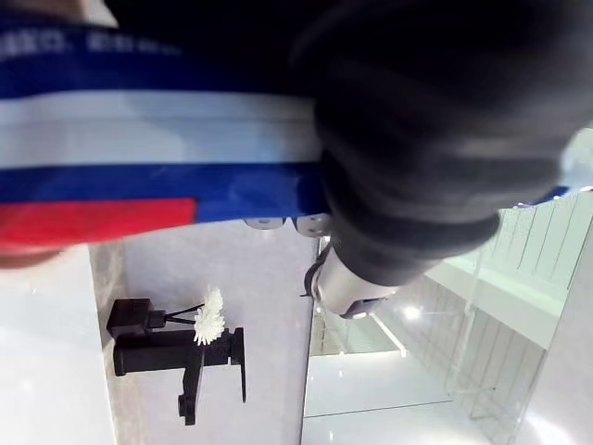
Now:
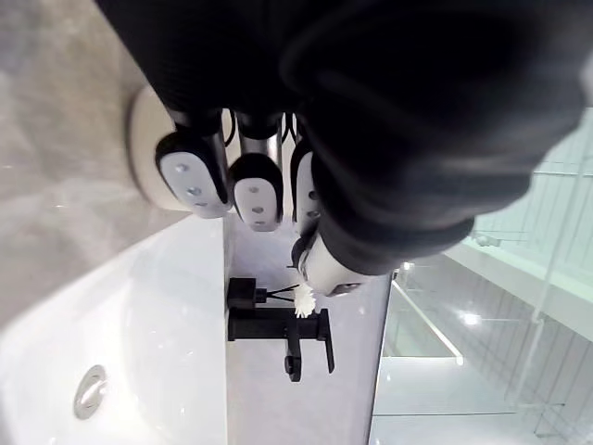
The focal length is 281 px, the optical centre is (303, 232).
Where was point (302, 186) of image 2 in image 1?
moved
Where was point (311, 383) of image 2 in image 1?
[231, 408]
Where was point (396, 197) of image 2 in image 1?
on the gripper
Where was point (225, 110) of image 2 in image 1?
out of view
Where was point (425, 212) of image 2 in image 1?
on the gripper
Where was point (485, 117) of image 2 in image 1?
on the gripper
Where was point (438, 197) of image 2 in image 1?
on the gripper
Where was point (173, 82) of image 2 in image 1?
on the gripper
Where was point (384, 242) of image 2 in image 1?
on the gripper
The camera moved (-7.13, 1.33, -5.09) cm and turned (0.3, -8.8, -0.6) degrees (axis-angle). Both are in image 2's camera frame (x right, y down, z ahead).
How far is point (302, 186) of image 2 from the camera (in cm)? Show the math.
Same point in image 1: it moved, so can't triangulate
Depth by eye ≈ 9.8 cm
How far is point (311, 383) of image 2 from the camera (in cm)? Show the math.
Same point in image 1: (231, 408)
Lens distortion: small
Corrected for the turn = (231, 408) rotated by (-0.3, 8.8, 0.6) degrees = (274, 405)
Disparity in x = 274 - 311 = -37 px
Pixels from centre = 274 - 303 = -29 px
Depth = (focal length * move right - pixels from centre * move ahead) / disparity = (281 * (-7.13) - (-29) * (-5.09)) / (-37) = (-2003.53 - 147.61) / (-37) = -2151.14 / (-37) = 58.1 cm
